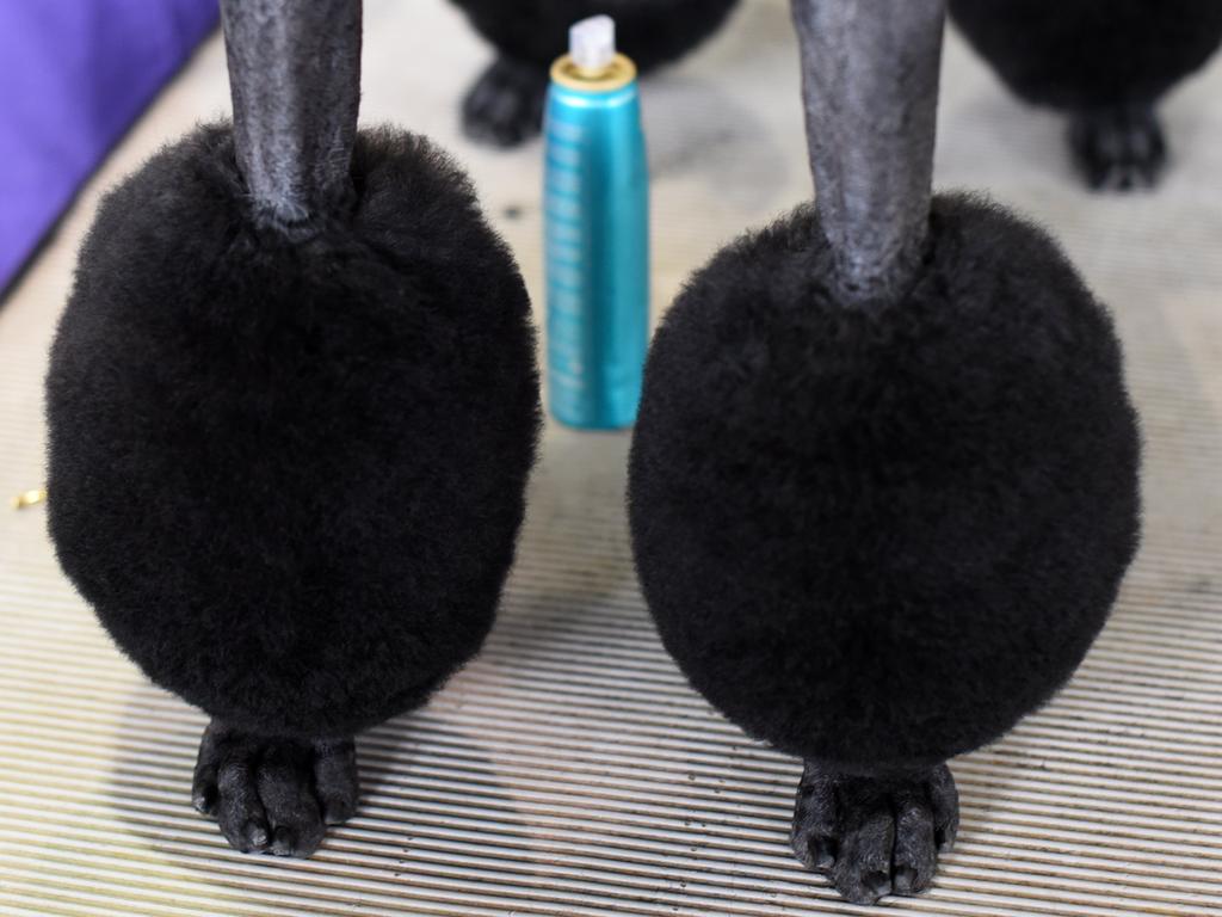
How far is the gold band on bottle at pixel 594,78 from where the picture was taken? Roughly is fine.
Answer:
Approximately 43in
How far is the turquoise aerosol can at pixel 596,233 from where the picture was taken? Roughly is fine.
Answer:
Approximately 43in
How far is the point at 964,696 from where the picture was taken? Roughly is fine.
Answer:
Approximately 33in
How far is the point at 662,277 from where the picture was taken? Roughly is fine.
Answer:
Approximately 49in
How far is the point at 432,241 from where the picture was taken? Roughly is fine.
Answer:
Approximately 33in
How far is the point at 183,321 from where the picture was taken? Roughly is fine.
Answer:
Approximately 32in
